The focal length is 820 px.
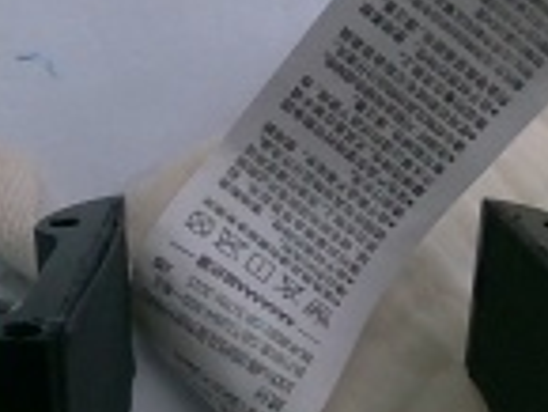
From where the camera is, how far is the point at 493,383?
10.0 centimetres

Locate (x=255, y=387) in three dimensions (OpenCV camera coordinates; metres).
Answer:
(-0.003, 0.023, 0.105)

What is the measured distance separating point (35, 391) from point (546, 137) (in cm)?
9.4

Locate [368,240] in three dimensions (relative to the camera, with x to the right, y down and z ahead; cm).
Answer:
(1.2, 0.4, 10.7)

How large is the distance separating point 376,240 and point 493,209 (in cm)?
1.7

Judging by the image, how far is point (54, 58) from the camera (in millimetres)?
126

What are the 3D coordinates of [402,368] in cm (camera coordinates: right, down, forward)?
(1.7, 2.2, 11.2)

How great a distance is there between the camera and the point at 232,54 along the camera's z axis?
0.429 ft

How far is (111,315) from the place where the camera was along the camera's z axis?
0.083 metres

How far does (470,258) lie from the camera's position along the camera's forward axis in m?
0.121

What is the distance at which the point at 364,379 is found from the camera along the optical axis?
4.35 inches

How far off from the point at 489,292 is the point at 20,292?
6.0 cm

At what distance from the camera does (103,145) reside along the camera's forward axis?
0.120m

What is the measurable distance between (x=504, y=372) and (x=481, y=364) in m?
0.019

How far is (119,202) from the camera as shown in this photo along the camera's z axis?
9.3 centimetres

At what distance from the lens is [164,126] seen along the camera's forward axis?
123 millimetres
